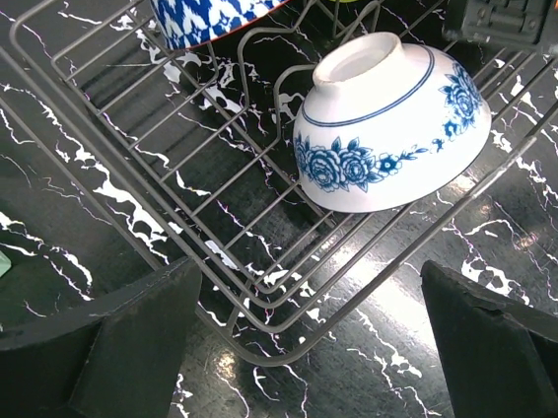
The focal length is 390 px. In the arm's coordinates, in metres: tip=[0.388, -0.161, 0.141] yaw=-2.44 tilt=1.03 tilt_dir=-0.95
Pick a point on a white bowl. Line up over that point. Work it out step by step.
White bowl: at (392, 121)
Where the gripper would land: (289, 277)
Error right in the picture ≈ 0.040 m
Error up in the picture ≈ 0.070 m
Picture right, in the arm's axes = (cos(yaw), sin(yaw)) = (cos(-2.44), sin(-2.44)) = (-0.764, -0.645)
Picture up, in the arm's axes = (-sin(yaw), cos(yaw)) = (0.645, -0.764)
Move = error right · picture right + error up · picture up = 0.040 · (-0.764, -0.645) + 0.070 · (0.645, -0.764) = (0.015, -0.079) m
Target = tip + move = (0.388, -0.161) + (0.015, -0.079) = (0.403, -0.240) m
Distance to move = √(0.015² + (-0.079)²) = 0.080 m
Lined up to begin with (within 0.02 m)? 0.080 ≥ 0.02, so no
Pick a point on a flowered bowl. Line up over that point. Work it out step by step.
Flowered bowl: at (195, 11)
Where the gripper would land: (289, 277)
Error right in the picture ≈ -0.057 m
Error up in the picture ≈ 0.131 m
Picture right, in the arm's axes = (cos(yaw), sin(yaw)) = (cos(-2.44), sin(-2.44)) = (-0.764, -0.645)
Picture up, in the arm's axes = (-sin(yaw), cos(yaw)) = (0.645, -0.764)
Move = error right · picture right + error up · picture up = -0.057 · (-0.764, -0.645) + 0.131 · (0.645, -0.764) = (0.128, -0.063) m
Target = tip + move = (0.388, -0.161) + (0.128, -0.063) = (0.516, -0.224) m
Distance to move = √(0.128² + (-0.063)²) = 0.143 m
Lined up to begin with (within 0.02 m)? 0.143 ≥ 0.02, so no
